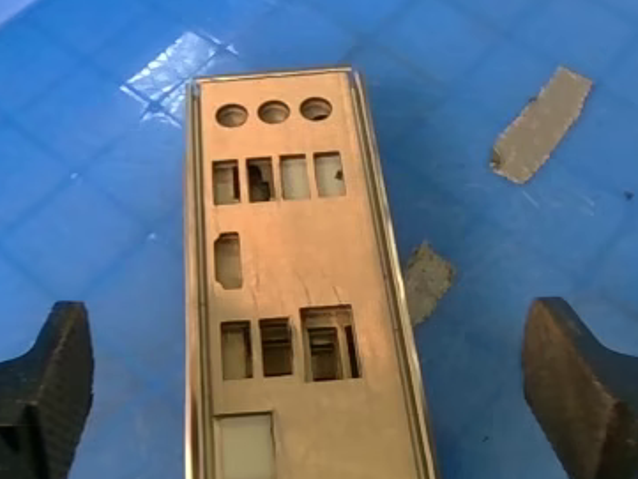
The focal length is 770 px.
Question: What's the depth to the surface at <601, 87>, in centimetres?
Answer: 24 cm.

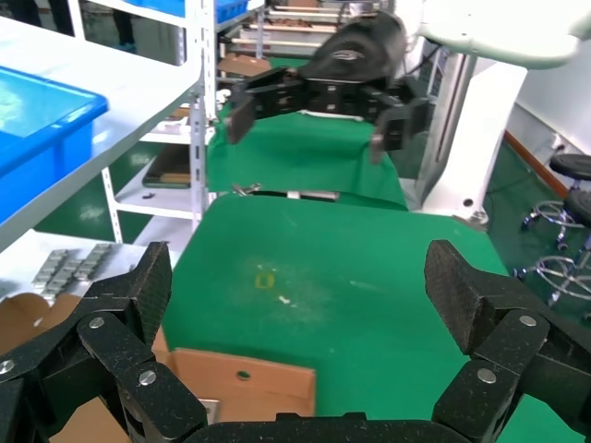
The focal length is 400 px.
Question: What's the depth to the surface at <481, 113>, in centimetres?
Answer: 177 cm.

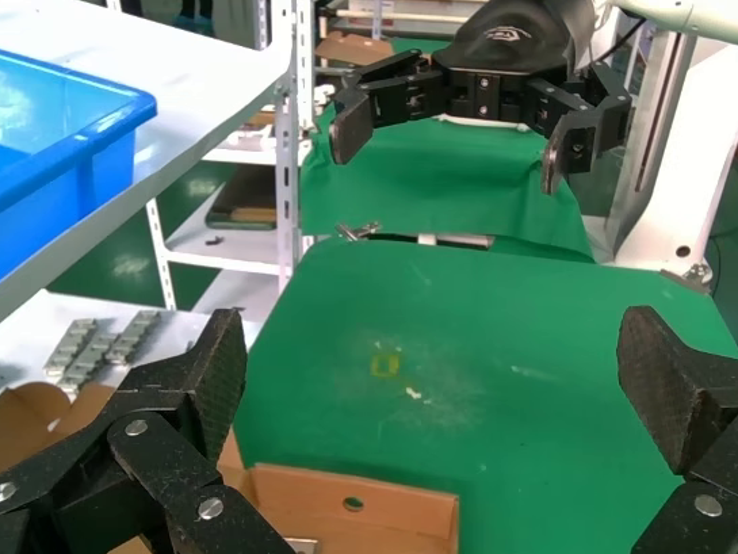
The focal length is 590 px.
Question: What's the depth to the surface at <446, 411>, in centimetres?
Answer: 63 cm.

